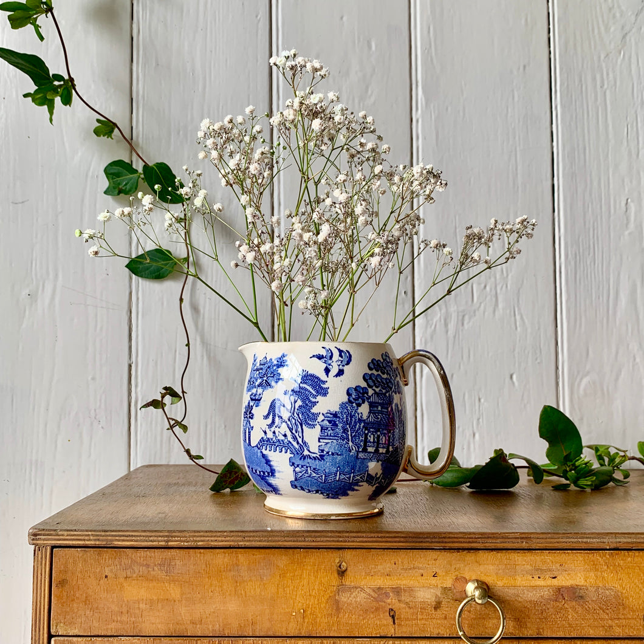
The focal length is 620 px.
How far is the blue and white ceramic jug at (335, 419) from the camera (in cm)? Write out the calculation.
Edges: (241, 430), (456, 430)
True size ≈ 20.2 cm
Size in pixels = 456 − 241 = 215 px
Depth = focal length × true size ÷ size in pixels = 620 × 20.2 ÷ 215 = 58.3 cm
